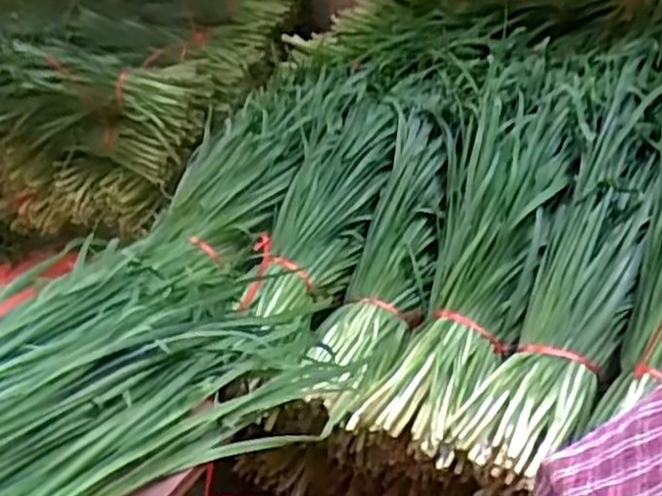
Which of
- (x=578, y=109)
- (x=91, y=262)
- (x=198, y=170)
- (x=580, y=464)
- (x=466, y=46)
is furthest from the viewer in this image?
(x=198, y=170)

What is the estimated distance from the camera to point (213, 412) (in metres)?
0.60

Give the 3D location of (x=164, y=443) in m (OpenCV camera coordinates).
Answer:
(-0.122, 0.144, 0.579)

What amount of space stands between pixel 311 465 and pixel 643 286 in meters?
0.41

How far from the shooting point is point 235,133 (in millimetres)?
1173

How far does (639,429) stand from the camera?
0.27 meters

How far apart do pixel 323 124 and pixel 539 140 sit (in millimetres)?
322

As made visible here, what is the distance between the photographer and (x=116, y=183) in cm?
150.1

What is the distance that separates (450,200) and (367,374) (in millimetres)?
221

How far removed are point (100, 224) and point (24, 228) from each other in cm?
24.0

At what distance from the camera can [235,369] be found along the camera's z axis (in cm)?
65.8

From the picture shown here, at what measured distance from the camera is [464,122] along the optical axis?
2.992 ft

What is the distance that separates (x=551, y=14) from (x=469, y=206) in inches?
26.06

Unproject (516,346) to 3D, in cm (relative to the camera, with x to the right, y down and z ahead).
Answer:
(17.8, 9.4, 74.2)

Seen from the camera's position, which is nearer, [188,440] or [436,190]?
[188,440]

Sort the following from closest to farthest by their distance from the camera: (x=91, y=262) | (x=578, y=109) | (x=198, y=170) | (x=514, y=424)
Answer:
(x=514, y=424)
(x=91, y=262)
(x=578, y=109)
(x=198, y=170)

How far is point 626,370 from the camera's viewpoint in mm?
678

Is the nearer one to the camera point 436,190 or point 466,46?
point 436,190

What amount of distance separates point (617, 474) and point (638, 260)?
506mm

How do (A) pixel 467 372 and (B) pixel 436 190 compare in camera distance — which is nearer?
(A) pixel 467 372

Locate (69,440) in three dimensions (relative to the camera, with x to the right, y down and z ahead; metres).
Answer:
(-0.187, 0.138, 0.565)

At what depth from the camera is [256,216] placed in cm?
94.0

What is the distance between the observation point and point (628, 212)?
771mm
